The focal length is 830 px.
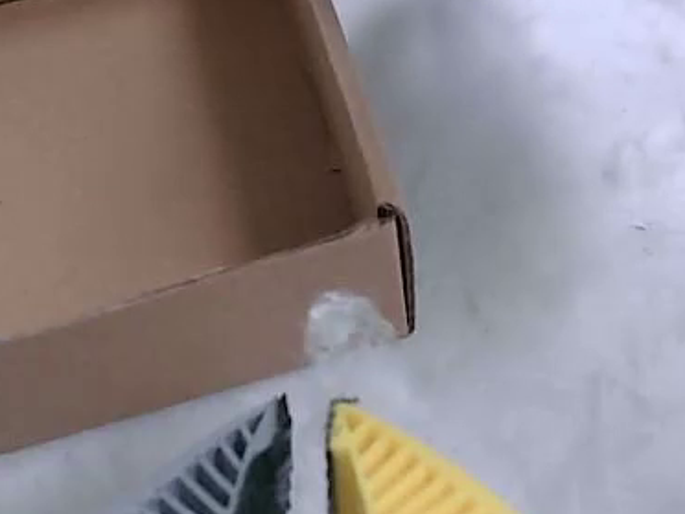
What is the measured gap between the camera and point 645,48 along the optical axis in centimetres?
25.3

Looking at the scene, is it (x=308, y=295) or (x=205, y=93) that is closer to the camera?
(x=308, y=295)

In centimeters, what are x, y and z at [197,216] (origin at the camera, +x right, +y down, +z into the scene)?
(-4.2, -1.2, 23.9)

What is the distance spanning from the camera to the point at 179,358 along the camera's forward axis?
18.4cm

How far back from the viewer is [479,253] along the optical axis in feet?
0.737

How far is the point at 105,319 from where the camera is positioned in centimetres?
16.2

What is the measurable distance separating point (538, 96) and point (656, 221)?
51 millimetres

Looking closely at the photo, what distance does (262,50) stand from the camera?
0.267m

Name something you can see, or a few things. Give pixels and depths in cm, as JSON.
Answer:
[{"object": "cardboard box", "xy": [129, 131], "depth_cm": 25.5}]

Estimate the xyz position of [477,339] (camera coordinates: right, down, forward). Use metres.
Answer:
(0.035, 0.021, 0.213)

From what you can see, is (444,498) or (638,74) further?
(638,74)

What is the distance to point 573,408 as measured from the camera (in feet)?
0.660

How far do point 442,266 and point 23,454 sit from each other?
0.117 m

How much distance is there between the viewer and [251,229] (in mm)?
235

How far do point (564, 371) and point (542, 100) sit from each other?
8.4cm

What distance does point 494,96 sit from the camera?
24.7 cm

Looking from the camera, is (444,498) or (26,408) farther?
(26,408)

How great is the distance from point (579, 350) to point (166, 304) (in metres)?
0.106
